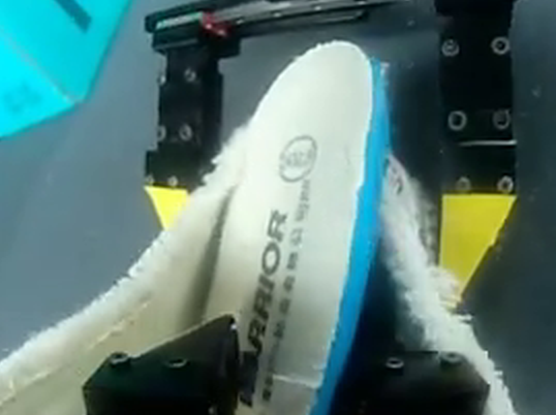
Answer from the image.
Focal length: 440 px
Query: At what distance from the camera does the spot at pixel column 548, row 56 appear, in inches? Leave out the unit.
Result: 5.9
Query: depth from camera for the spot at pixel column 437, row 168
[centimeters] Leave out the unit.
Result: 15.3
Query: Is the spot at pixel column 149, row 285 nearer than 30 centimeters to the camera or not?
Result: yes
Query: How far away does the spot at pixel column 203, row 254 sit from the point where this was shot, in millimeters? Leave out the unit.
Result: 124
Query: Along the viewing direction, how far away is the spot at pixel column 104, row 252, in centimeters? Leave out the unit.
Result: 20.8
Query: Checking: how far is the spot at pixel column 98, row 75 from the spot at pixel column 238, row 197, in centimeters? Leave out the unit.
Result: 22.1
